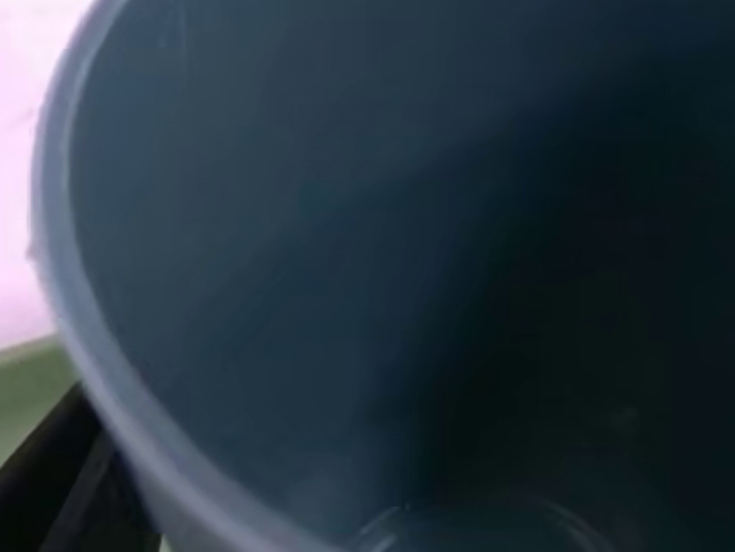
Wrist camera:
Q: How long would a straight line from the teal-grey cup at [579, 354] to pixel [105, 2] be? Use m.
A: About 0.076 m
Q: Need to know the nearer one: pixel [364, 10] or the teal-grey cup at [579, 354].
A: Pixel [364, 10]
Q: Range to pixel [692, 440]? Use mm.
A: About 130 mm
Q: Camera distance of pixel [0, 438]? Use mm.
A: About 180 mm
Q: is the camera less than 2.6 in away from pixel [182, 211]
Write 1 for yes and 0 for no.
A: 0
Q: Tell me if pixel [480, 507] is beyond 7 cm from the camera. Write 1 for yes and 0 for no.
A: 1
